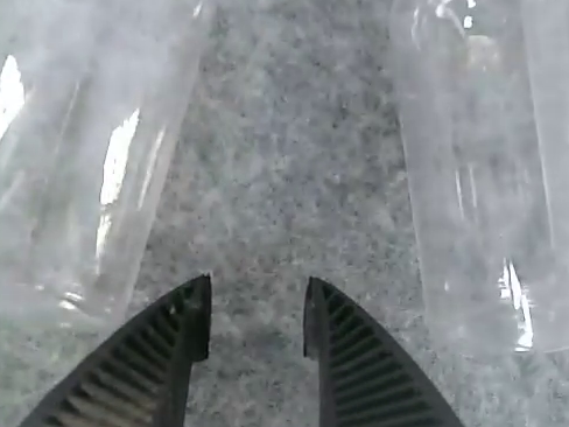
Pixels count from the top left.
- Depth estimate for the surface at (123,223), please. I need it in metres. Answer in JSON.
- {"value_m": 0.13}
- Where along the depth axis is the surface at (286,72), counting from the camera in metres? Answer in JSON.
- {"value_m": 0.14}
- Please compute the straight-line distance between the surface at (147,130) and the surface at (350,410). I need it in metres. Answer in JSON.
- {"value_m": 0.08}
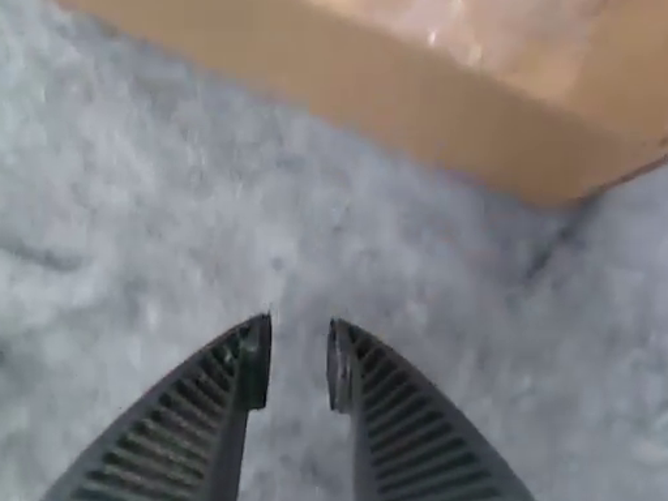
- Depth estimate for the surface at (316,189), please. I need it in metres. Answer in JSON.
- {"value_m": 0.16}
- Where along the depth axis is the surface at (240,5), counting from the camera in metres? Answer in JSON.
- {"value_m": 0.12}
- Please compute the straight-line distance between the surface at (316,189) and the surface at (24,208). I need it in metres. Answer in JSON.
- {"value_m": 0.07}
